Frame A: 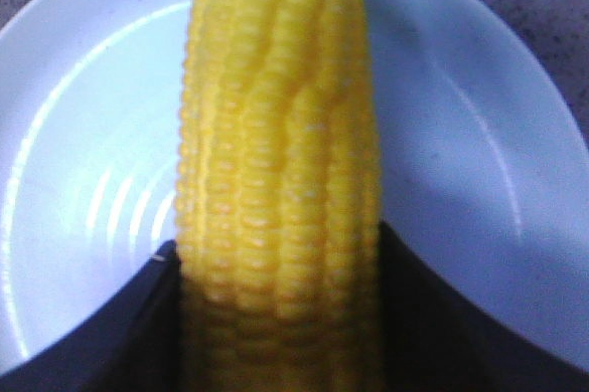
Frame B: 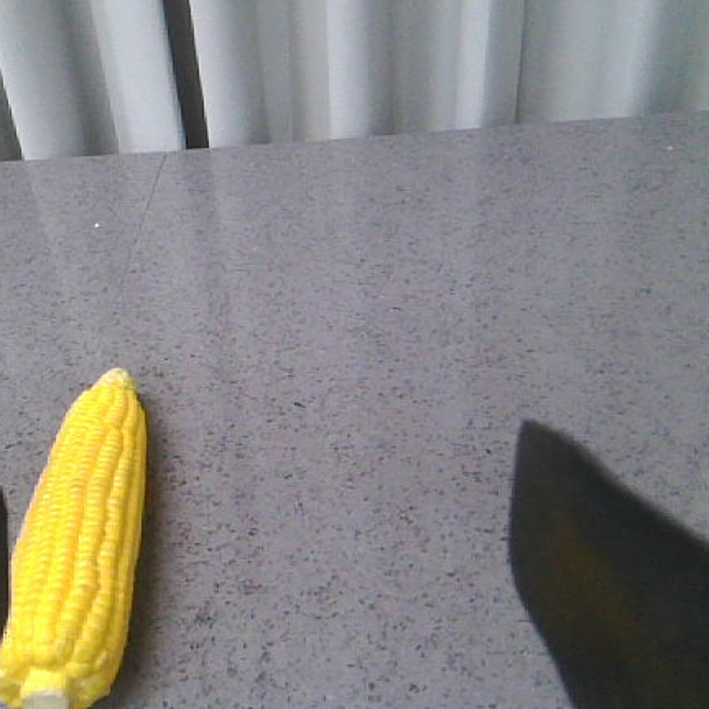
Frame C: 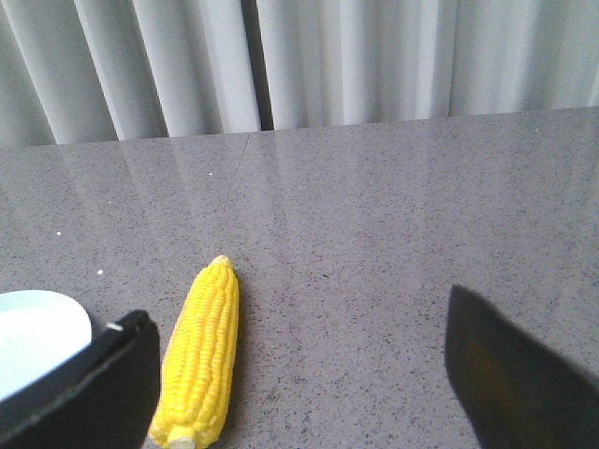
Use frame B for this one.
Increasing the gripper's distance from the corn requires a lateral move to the right.
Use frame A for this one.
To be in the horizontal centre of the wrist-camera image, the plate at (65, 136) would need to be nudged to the right.
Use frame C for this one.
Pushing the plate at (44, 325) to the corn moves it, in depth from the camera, closer
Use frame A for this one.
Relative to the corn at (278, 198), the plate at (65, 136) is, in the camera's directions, 2.5 inches to the left, 0.5 inches up and 2.3 inches forward.
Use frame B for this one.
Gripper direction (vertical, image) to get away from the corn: up.
